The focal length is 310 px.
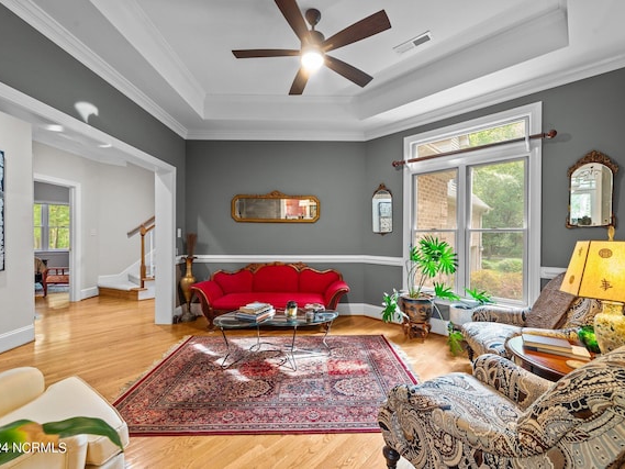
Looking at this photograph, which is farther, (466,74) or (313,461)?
(466,74)

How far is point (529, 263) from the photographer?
125 inches

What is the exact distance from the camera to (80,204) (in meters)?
6.02

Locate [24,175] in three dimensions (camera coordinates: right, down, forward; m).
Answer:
(-3.43, -0.71, 3.83)

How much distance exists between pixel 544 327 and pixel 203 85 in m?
4.46

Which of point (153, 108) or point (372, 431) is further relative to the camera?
point (153, 108)

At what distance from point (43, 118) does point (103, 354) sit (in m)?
2.30

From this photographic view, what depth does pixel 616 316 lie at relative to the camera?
159cm

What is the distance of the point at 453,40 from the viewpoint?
9.94 feet

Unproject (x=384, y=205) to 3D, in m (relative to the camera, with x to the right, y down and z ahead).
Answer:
(1.05, -0.41, 4.49)

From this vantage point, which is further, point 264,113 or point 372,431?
point 264,113

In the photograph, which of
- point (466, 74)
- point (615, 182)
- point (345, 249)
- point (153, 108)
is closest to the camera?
point (615, 182)

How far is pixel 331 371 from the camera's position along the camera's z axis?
2844 mm

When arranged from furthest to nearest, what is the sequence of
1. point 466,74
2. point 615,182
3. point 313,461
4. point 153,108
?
point 153,108 → point 466,74 → point 615,182 → point 313,461

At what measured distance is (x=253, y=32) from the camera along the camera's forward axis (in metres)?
2.95

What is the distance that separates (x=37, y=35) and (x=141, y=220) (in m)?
5.23

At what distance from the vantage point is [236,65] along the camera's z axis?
11.6ft

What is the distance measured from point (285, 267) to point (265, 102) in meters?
2.34

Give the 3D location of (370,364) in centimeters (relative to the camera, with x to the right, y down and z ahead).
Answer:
(56, 124, 300)

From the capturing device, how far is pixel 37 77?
2.31 meters

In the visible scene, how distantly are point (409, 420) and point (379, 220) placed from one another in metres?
3.35

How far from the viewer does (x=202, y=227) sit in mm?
4885

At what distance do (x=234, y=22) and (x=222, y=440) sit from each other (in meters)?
3.27
